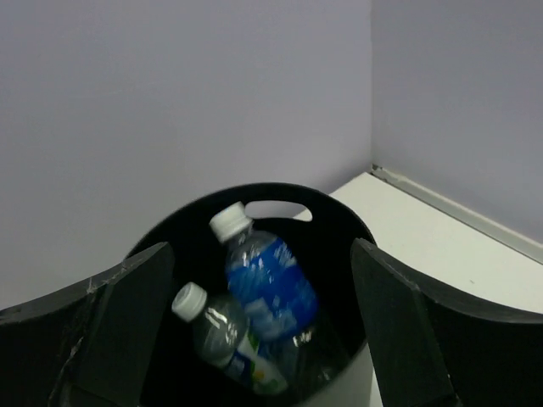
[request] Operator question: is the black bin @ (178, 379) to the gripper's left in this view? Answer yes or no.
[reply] Yes
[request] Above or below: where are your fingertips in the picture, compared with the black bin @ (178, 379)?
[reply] Above
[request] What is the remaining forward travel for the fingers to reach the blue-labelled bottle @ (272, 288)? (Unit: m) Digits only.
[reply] 0.045
